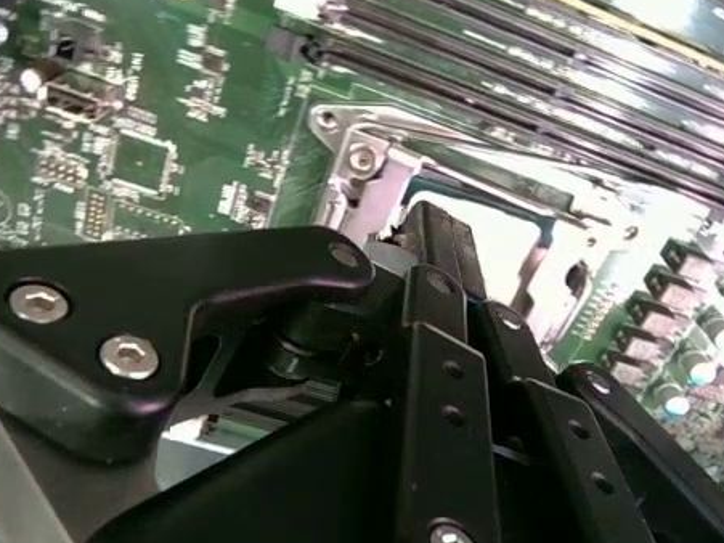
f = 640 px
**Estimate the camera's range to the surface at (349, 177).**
0.18 metres

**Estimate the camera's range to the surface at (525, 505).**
0.09 metres

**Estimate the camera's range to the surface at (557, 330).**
0.19 metres

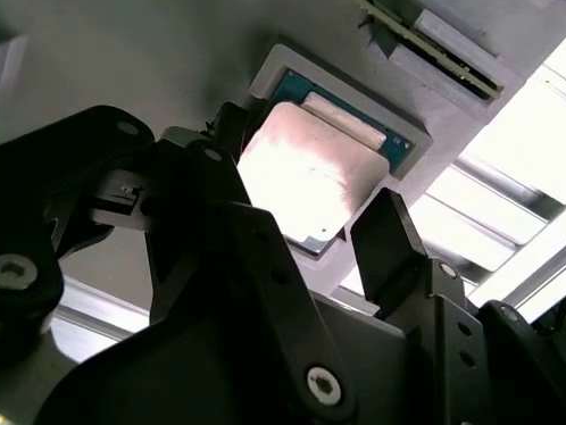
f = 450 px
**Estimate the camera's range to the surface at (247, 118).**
0.14 metres

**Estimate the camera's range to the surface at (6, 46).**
0.13 metres

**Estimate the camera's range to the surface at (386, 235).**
0.14 metres

